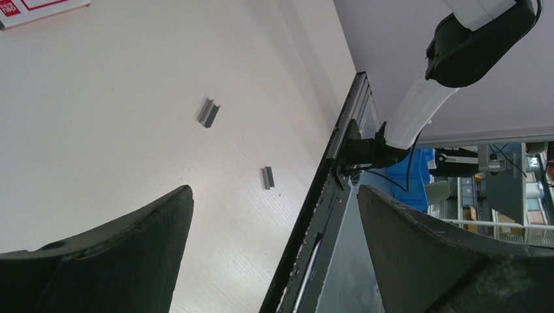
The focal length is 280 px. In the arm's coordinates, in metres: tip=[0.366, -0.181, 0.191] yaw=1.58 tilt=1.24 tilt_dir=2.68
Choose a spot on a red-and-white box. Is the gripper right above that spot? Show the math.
Red-and-white box: at (31, 12)
Where the gripper would land: (116, 192)
Error right in the image: about -0.073 m
Error up in the image: about 0.134 m
Image right, in the arm's axes = (cos(yaw), sin(yaw)) = (cos(1.58), sin(1.58)) = (-0.009, 1.000)
Image up, in the arm's axes = (-sin(yaw), cos(yaw)) = (-1.000, -0.009)
Move = error right * image right + error up * image up = -0.073 * (-0.009, 1.000) + 0.134 * (-1.000, -0.009) = (-0.133, -0.074) m
Goal = tip + move = (0.366, -0.181) + (-0.133, -0.074) = (0.233, -0.255) m
Length of the move = sqrt((-0.133)^2 + (-0.074)^2) = 0.152 m
Lined up (within 0.02 m)? 0.152 >= 0.02, so no
